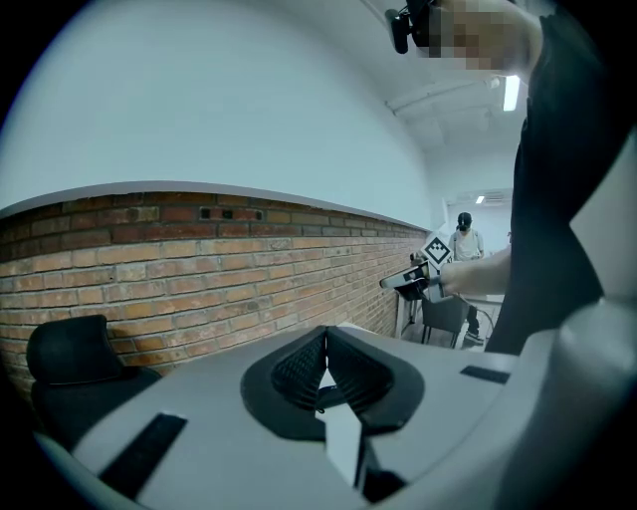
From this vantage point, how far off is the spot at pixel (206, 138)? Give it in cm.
Around 29.6 cm.
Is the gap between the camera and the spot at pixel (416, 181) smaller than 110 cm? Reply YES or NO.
NO.
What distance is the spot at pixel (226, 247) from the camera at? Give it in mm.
Around 484 mm.
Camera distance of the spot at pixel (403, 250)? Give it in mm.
Around 1615 mm.
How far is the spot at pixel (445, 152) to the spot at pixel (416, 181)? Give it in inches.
Around 63.0 in.
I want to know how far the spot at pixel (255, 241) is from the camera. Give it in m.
Around 0.555 m.
